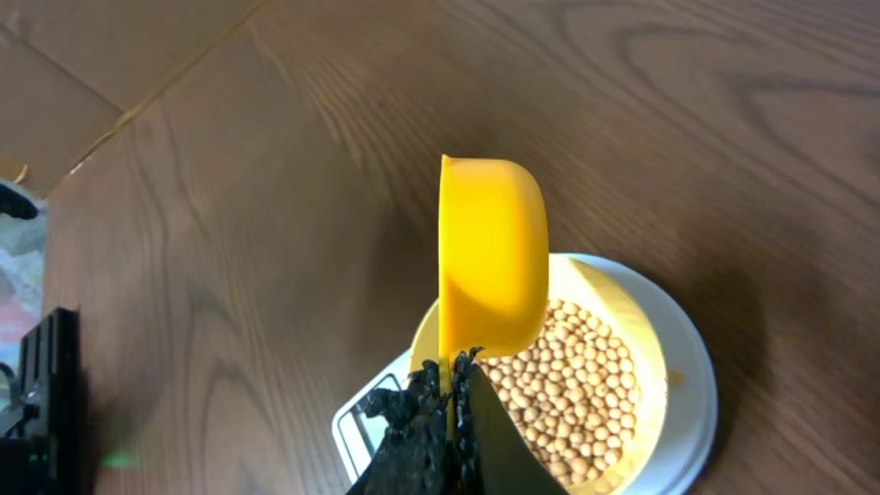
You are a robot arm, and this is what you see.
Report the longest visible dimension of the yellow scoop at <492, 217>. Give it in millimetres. 54 millimetres
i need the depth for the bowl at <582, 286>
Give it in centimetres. 22.5 centimetres
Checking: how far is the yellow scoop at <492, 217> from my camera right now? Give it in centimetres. 11.5 centimetres
